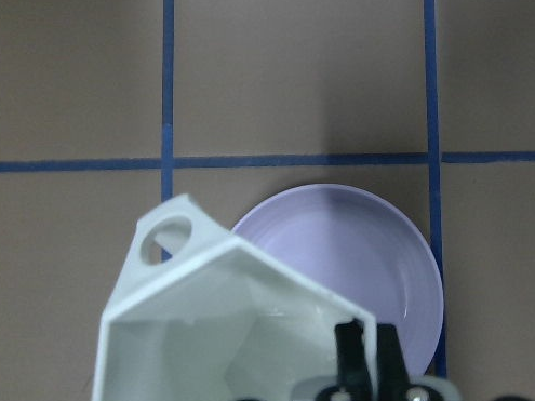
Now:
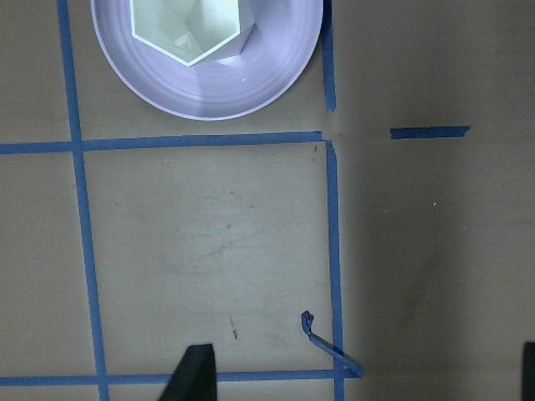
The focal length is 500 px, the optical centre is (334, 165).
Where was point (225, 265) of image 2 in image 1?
out of view
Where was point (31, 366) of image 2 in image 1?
out of view
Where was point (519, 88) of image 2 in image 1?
out of view
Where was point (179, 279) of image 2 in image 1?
out of view
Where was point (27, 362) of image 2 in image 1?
out of view
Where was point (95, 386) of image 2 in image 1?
out of view
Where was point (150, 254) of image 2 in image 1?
out of view
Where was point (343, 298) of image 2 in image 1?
out of view
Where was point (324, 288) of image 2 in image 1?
out of view
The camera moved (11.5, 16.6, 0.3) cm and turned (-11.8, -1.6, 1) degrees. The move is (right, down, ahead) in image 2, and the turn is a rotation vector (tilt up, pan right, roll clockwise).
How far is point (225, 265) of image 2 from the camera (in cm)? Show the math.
Match in image 1: out of view, so can't triangulate
Estimated depth ≈ 49.1 cm
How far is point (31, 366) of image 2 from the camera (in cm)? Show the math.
Match in image 1: out of view, so can't triangulate
Estimated depth ≈ 50.9 cm
